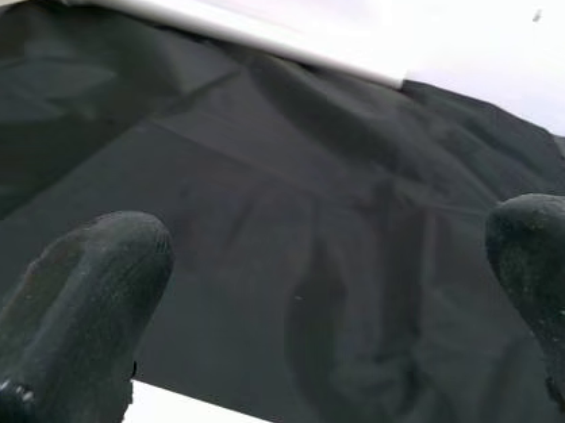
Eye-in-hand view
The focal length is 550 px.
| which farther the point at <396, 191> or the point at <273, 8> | point at <273, 8> |
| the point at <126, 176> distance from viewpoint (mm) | 295 |
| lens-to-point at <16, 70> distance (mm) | 374 |
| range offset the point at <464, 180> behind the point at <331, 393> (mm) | 167 |
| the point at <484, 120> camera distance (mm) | 512 |
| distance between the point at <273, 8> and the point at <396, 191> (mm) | 318 |
